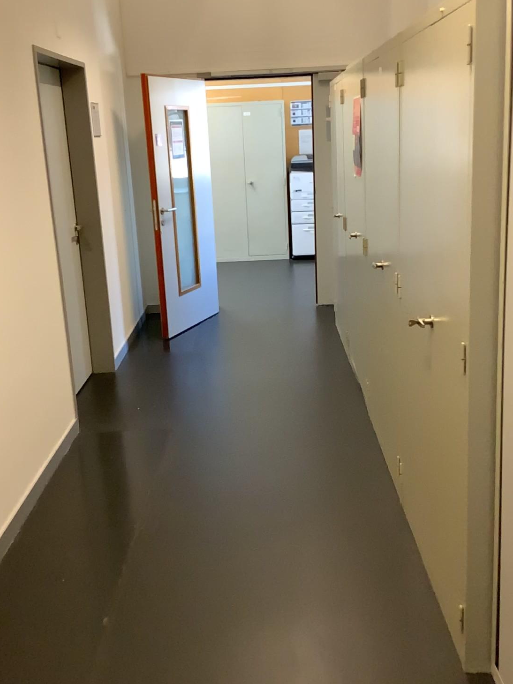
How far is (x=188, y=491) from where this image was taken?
3.44 metres

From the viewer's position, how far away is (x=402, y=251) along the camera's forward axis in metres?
2.81

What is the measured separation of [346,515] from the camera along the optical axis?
3.16 meters

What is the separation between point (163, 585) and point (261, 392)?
2.03m

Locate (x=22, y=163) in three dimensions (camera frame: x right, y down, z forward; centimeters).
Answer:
(-104, -79, 330)

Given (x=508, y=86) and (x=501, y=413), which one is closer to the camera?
(x=508, y=86)

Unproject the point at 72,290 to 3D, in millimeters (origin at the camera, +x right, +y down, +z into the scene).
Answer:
(-1091, -306, 4420)

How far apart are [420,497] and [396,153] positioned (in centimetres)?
128

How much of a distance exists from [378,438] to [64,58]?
269cm

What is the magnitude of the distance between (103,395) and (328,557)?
7.28 ft

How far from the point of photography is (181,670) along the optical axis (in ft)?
7.58

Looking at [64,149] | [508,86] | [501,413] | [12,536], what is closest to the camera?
[508,86]

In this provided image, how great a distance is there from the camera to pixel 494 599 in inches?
84.0

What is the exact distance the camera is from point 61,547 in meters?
3.03

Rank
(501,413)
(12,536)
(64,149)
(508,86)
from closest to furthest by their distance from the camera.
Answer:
(508,86) < (501,413) < (12,536) < (64,149)

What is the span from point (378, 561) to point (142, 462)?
1402 millimetres

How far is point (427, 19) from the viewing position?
216 centimetres

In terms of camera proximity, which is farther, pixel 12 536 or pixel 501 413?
pixel 12 536

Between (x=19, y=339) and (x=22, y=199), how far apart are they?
630 millimetres

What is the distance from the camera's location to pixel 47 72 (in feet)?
13.6

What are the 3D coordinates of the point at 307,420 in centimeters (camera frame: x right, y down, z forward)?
(29, 44, 420)

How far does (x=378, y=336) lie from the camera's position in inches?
140
